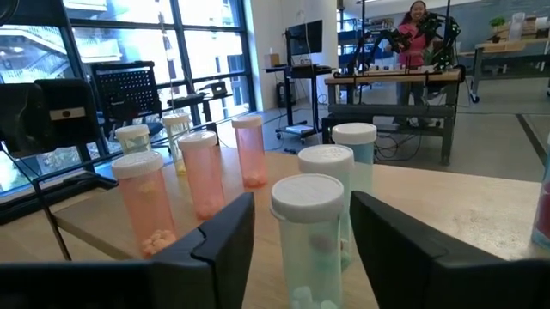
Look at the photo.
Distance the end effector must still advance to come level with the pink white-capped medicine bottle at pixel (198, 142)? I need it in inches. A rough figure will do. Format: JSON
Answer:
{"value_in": 3}
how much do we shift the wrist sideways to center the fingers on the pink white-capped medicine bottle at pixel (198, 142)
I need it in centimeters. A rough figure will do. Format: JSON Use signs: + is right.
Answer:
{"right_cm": -6}
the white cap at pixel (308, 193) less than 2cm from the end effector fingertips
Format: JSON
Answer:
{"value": true}
